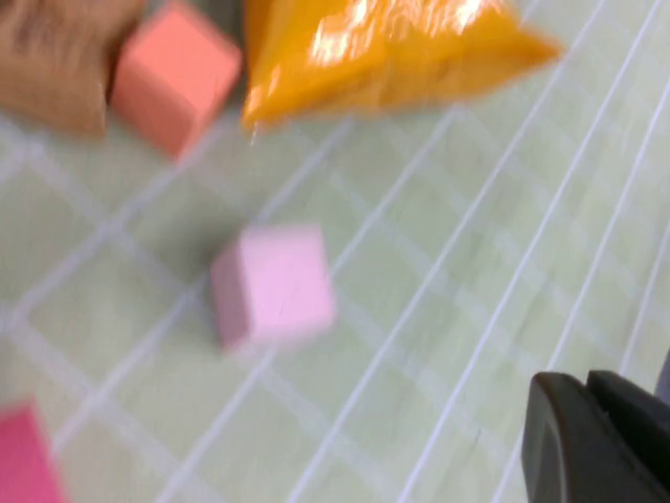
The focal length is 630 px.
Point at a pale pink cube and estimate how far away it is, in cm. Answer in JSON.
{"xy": [274, 284], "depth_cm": 23.8}
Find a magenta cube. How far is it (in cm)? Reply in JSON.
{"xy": [21, 461], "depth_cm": 20.6}
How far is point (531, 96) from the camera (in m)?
0.42
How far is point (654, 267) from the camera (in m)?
0.41
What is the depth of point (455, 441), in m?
0.29
